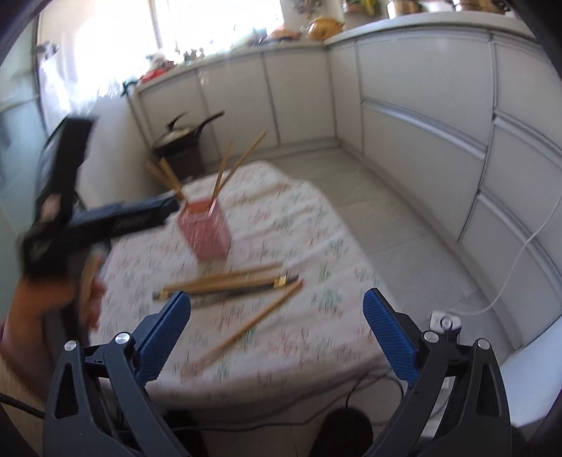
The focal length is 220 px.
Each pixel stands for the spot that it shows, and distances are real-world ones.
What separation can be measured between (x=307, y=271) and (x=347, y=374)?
180mm

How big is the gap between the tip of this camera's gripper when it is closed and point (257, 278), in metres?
0.237

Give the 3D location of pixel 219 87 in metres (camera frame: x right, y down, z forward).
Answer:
(-0.343, -0.864, 1.050)

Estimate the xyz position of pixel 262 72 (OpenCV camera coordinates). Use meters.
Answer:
(-0.085, -0.949, 1.031)

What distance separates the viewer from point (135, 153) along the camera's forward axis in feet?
3.054

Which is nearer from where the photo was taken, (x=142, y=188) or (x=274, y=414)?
(x=274, y=414)

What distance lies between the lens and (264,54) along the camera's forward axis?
0.954 metres

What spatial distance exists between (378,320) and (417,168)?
79.1cm

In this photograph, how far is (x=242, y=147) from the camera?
134.1cm

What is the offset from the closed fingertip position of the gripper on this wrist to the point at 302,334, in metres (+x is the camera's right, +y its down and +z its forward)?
(0.034, 0.103, 0.143)

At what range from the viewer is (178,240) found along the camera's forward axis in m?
0.487

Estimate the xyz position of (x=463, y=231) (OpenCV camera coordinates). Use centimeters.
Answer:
(57.5, -0.5, 48.6)

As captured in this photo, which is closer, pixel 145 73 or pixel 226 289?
pixel 226 289

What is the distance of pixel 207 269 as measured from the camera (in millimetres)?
399

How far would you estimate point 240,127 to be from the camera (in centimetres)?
124.4

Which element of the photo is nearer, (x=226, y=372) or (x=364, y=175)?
(x=226, y=372)

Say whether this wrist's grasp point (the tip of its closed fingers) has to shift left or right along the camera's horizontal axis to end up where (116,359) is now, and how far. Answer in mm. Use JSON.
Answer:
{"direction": "left", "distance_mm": 58}

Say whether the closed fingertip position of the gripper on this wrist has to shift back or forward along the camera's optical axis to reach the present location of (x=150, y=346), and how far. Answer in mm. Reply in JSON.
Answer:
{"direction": "back", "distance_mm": 61}

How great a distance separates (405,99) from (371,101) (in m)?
0.258

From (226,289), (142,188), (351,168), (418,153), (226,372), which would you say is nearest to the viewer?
(226,372)

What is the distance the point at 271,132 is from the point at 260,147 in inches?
5.10

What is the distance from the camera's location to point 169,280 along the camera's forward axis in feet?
1.289

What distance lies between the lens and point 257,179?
2.044ft

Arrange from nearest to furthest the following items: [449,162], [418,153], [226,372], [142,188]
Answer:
[226,372], [449,162], [418,153], [142,188]

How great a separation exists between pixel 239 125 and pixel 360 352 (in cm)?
134.3

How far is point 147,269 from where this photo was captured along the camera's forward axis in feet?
1.400

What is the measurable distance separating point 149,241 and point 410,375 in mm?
595
